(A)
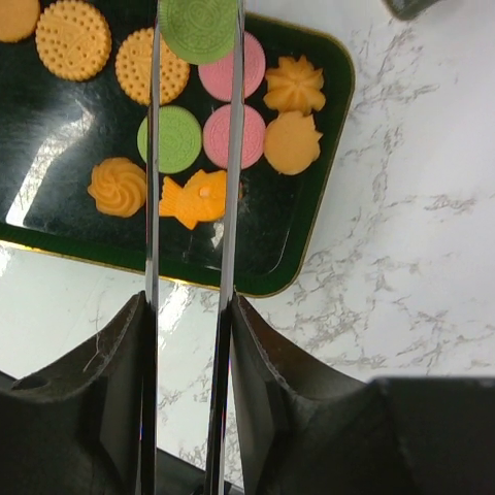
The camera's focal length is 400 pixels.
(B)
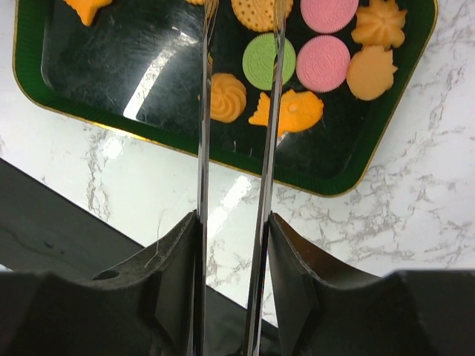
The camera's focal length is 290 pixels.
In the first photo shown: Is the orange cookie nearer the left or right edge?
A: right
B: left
B: left

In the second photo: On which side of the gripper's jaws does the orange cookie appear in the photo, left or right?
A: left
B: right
B: right

